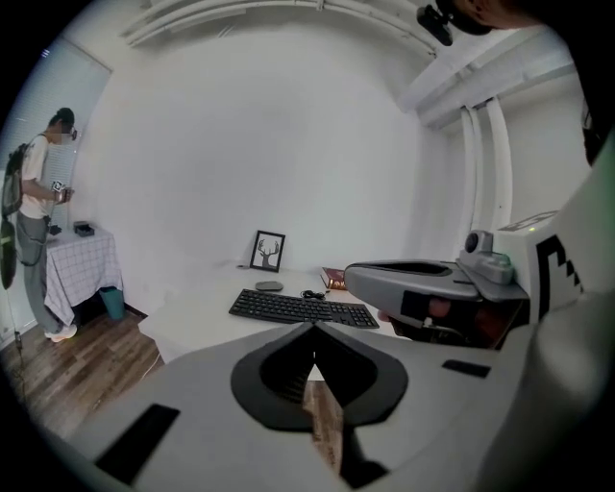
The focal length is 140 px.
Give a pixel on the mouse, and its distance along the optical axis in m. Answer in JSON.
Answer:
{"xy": [269, 285], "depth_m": 0.538}

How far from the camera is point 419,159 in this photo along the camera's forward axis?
29.35 inches

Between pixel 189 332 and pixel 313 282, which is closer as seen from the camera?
pixel 189 332

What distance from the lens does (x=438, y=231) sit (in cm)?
84.2

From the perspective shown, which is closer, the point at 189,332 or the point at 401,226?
the point at 189,332

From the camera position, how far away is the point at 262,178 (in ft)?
2.326

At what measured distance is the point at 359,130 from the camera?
27.25 inches

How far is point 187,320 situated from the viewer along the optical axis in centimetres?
26.5

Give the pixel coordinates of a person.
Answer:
(37,222)

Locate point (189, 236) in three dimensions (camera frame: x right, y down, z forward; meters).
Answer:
(-0.716, -0.068, 0.722)

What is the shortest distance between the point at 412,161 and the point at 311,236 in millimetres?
832

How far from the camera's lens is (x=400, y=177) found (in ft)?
2.495

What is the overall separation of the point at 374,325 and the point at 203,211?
3.189 ft

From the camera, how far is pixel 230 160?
2.204 ft

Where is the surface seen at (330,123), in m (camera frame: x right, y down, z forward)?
(0.118, -0.715, 0.675)

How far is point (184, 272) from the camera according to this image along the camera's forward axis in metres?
0.758

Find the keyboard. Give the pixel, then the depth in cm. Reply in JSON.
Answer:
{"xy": [302, 308], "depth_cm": 42.2}

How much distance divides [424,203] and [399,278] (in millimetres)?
1065

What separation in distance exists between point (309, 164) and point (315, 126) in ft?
0.799

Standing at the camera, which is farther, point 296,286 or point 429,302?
point 296,286
